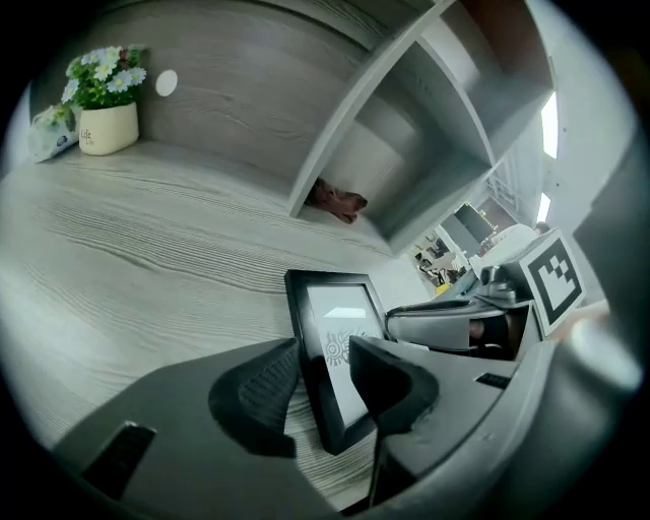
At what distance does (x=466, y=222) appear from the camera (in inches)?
67.64

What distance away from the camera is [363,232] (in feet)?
1.04

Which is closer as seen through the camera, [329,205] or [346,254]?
[346,254]

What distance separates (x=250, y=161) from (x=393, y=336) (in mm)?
362

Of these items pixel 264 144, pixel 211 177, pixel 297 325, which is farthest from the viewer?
pixel 264 144

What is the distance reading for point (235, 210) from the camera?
0.17 meters

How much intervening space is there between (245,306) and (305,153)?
0.28m

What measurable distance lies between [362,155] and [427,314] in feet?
1.00

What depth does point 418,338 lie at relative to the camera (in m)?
0.12

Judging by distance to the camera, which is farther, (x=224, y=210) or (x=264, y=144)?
(x=264, y=144)

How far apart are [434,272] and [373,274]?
120.79 inches

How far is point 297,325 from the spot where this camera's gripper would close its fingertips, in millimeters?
32

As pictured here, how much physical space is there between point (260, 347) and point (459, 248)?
8.432ft

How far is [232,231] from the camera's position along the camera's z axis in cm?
14.9

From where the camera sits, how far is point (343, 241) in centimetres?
25.2

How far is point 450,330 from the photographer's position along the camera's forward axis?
9.7 centimetres

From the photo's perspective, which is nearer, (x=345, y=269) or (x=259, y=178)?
(x=345, y=269)

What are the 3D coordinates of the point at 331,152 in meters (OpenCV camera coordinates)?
(0.007, -0.123, 0.156)

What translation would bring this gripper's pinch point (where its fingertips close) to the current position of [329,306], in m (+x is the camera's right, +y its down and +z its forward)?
(-0.004, -0.008, 0.034)

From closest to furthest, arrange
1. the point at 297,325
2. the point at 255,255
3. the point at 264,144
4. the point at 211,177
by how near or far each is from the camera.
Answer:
the point at 297,325 → the point at 255,255 → the point at 211,177 → the point at 264,144

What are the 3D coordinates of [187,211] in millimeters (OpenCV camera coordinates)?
(-152, -52, 130)

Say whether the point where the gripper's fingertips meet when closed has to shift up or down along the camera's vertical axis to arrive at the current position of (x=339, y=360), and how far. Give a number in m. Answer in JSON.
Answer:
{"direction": "down", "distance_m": 0.031}

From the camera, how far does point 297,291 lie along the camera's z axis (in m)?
0.13

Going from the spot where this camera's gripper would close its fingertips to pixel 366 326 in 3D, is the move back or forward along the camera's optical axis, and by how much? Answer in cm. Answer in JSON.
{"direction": "forward", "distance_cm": 4.0}

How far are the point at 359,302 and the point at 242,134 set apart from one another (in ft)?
1.09

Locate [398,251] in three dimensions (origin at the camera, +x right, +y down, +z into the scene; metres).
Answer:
(0.169, -0.018, 0.336)

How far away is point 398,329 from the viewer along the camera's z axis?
13.3 centimetres
